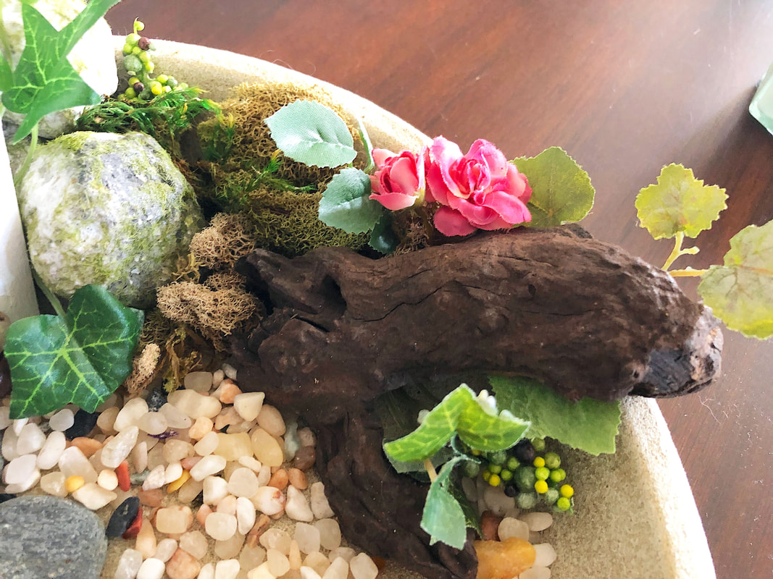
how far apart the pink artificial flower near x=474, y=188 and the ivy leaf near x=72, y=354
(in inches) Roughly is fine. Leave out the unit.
6
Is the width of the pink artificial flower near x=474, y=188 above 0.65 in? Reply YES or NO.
YES
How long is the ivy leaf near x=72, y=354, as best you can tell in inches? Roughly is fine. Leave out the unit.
2
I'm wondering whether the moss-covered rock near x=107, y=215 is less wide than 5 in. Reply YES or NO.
YES
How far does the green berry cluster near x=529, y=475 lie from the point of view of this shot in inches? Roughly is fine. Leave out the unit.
10
